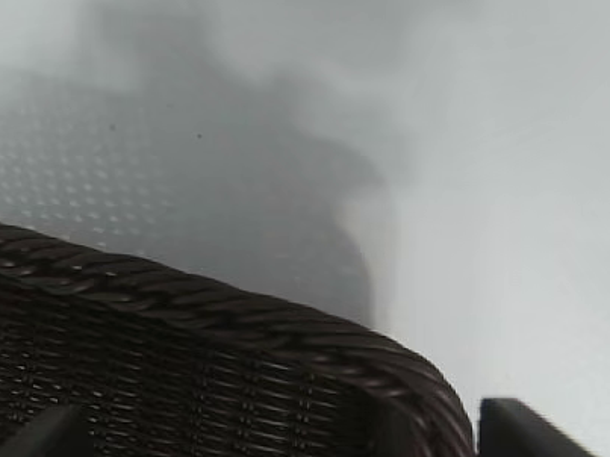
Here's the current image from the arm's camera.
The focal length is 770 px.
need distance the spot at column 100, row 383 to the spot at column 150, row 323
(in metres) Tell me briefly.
It comes to 0.034m.

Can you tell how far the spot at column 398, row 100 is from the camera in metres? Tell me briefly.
Somewhere near 0.312m.

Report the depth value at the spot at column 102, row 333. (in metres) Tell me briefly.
The spot at column 102, row 333 sits about 0.323m away.

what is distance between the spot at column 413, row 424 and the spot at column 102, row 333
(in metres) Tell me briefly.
Approximately 0.165m.

